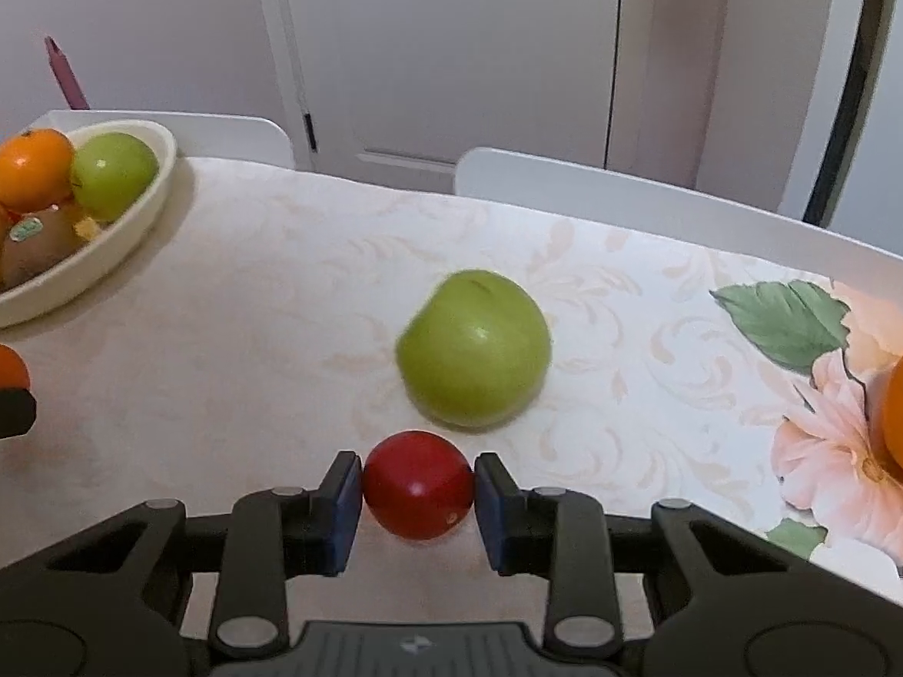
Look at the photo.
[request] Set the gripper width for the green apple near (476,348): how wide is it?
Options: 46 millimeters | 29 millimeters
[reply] 46 millimeters
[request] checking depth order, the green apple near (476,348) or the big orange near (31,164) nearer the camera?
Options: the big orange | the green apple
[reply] the green apple
